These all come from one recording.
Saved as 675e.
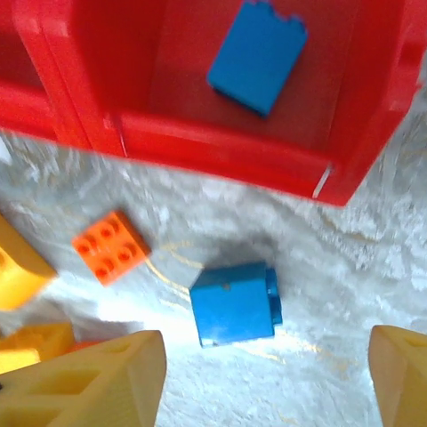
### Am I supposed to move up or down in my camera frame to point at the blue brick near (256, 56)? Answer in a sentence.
That's a move up.

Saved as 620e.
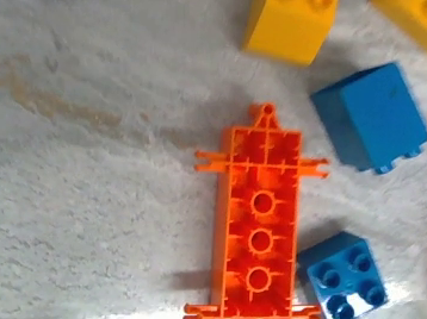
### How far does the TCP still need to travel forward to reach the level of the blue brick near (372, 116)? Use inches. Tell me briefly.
Approx. 4.4 inches.

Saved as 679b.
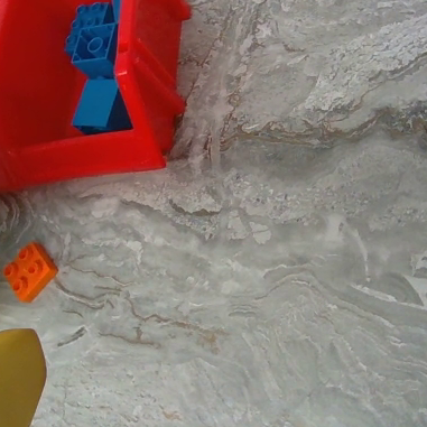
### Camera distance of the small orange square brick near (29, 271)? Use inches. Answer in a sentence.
I'd say 12.3 inches.

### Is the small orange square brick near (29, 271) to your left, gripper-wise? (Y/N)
Y

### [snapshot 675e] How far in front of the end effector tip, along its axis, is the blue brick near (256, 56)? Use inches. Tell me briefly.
About 3.8 inches, forward only.

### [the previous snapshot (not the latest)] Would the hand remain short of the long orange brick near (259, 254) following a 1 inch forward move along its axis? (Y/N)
Y

